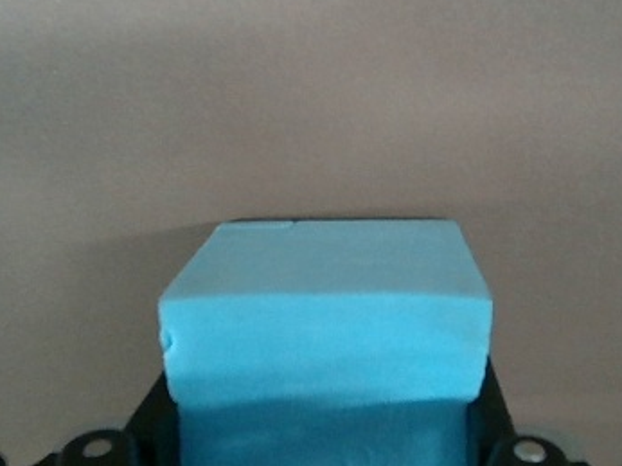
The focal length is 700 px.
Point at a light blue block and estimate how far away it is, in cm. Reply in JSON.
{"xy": [328, 342], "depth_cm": 12.4}
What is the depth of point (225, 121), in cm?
17.2
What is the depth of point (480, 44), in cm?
16.9
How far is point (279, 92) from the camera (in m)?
0.17
